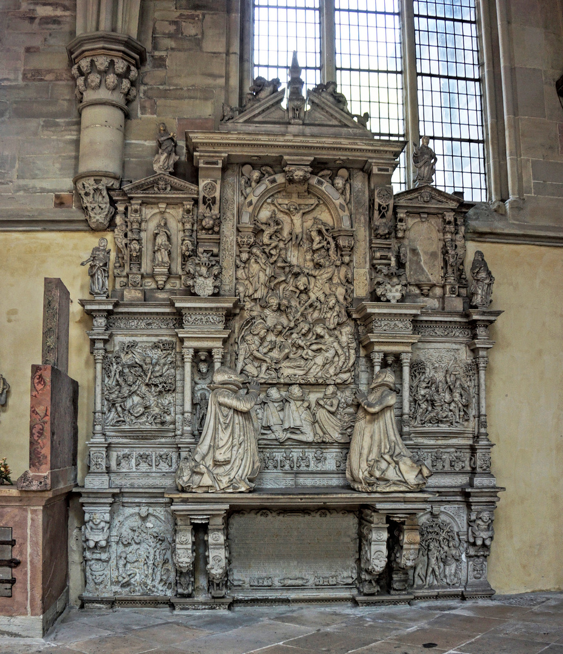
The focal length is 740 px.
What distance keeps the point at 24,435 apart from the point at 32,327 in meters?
1.27

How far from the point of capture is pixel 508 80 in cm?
1005

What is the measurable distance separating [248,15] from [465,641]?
8.13m

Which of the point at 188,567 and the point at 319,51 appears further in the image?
the point at 319,51

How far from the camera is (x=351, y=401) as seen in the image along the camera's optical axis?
28.6ft

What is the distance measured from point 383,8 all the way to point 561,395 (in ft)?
19.3

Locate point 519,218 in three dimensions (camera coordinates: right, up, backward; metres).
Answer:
(3.09, 1.41, -9.66)

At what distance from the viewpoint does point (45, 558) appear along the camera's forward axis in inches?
272

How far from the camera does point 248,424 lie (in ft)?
26.4

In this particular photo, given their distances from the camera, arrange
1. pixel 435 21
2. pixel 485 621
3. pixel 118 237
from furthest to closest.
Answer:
pixel 435 21, pixel 118 237, pixel 485 621

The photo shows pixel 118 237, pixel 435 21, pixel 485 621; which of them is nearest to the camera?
pixel 485 621

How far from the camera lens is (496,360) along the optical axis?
916 cm

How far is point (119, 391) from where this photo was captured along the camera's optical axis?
333 inches

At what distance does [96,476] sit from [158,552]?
3.60 feet

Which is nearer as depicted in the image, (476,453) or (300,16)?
(476,453)

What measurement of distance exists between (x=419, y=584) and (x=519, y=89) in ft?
21.5

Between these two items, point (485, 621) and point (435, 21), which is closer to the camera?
point (485, 621)

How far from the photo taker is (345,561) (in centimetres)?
840

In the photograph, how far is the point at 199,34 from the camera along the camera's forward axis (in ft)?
31.6

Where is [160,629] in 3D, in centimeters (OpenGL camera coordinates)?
(-117, -293, -719)

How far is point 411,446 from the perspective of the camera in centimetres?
866

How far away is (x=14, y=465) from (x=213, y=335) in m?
2.73

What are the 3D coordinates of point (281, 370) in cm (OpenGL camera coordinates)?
(0, -51, -868)
